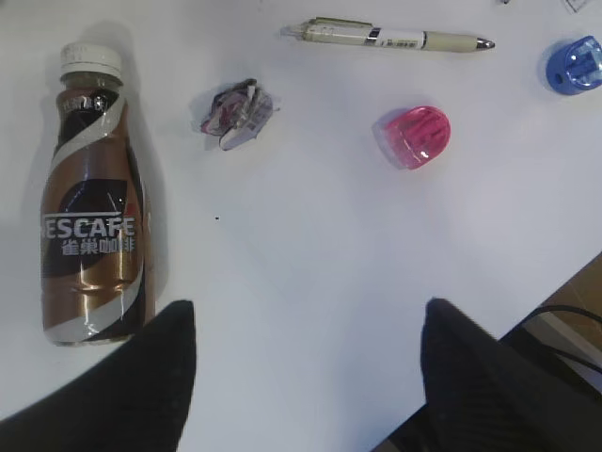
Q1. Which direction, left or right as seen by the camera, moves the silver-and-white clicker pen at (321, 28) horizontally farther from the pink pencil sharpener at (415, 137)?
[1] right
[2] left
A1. [2]

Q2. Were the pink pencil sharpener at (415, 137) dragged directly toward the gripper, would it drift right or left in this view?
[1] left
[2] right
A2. [1]

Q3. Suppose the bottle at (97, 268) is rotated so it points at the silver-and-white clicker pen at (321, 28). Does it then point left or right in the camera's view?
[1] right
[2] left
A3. [1]

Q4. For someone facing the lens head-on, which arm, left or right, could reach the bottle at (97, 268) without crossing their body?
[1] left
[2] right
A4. [2]

